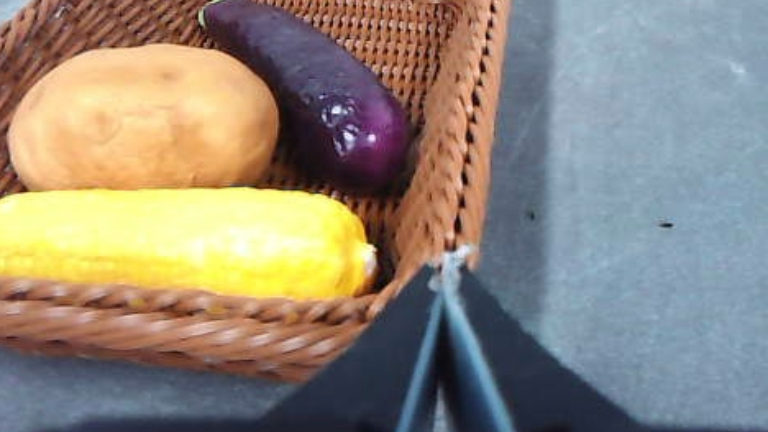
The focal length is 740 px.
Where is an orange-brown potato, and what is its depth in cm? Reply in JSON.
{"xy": [141, 117], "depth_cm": 23.6}
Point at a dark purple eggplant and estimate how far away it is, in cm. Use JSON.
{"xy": [310, 89], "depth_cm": 27.4}
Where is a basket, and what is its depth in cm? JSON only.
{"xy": [465, 41], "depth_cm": 30.0}
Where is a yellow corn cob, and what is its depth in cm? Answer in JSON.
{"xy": [169, 240], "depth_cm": 21.4}
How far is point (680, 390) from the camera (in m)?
0.233
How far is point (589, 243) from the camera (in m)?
0.280
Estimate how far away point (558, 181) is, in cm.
30.6
